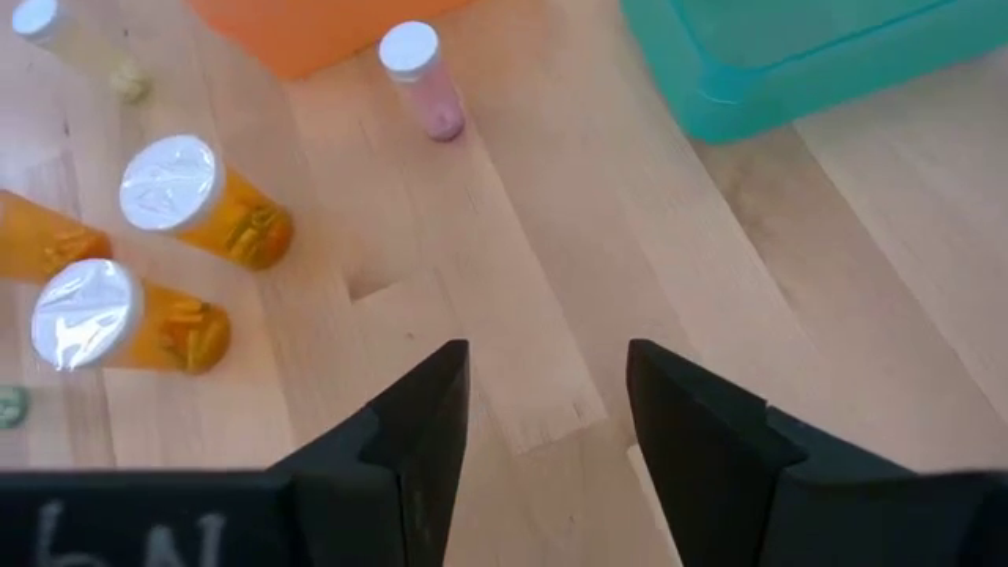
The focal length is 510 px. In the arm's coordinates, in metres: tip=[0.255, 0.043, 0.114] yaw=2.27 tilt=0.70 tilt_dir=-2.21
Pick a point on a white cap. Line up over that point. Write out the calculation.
White cap: at (88, 306)
Going straight down, the gripper lands at: (580, 414)
Offset right in the picture ≈ -0.187 m
Offset up in the picture ≈ 0.038 m
Picture right, in the arm's axes = (cos(yaw), sin(yaw)) = (cos(2.27), sin(2.27)) = (-0.644, 0.765)
Picture up, in the arm's axes = (-sin(yaw), cos(yaw)) = (-0.765, -0.644)
Move = offset right × picture right + offset up × picture up = -0.187 × (-0.644, 0.765) + 0.038 × (-0.765, -0.644) = (0.091, -0.168) m
New position = tip + move = (0.255, 0.043) + (0.091, -0.168) = (0.346, -0.125) m
Length of the move = √(0.091² + (-0.168)²) = 0.191 m
Already lined up (within 0.02 m)? 0.191 ≥ 0.02, so no
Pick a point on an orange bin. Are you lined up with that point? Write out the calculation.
Orange bin: at (300, 33)
Going straight down, the gripper lands at: (580, 414)
Offset right in the picture ≈ -0.138 m
Offset up in the picture ≈ 0.197 m
Picture right, in the arm's axes = (cos(yaw), sin(yaw)) = (cos(2.27), sin(2.27)) = (-0.644, 0.765)
Picture up, in the arm's axes = (-sin(yaw), cos(yaw)) = (-0.765, -0.644)
Move = offset right × picture right + offset up × picture up = -0.138 × (-0.644, 0.765) + 0.197 × (-0.765, -0.644) = (-0.062, -0.232) m
New position = tip + move = (0.255, 0.043) + (-0.062, -0.232) = (0.193, -0.189) m
Length of the move = √((-0.062)² + (-0.232)²) = 0.240 m
Lined up (within 0.02 m)? 0.240 ≥ 0.02, so no
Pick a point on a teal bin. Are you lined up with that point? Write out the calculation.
Teal bin: at (758, 76)
Going straight down, the gripper lands at: (580, 414)
Offset right in the picture ≈ 0.077 m
Offset up in the picture ≈ 0.122 m
Picture right, in the arm's axes = (cos(yaw), sin(yaw)) = (cos(2.27), sin(2.27)) = (-0.644, 0.765)
Picture up, in the arm's axes = (-sin(yaw), cos(yaw)) = (-0.765, -0.644)
Move = offset right × picture right + offset up × picture up = 0.077 × (-0.644, 0.765) + 0.122 × (-0.765, -0.644) = (-0.143, -0.020) m
New position = tip + move = (0.255, 0.043) + (-0.143, -0.020) = (0.112, 0.023) m
Length of the move = √((-0.143)² + (-0.020)²) = 0.144 m
Lined up (within 0.02 m)? 0.144 ≥ 0.02, so no
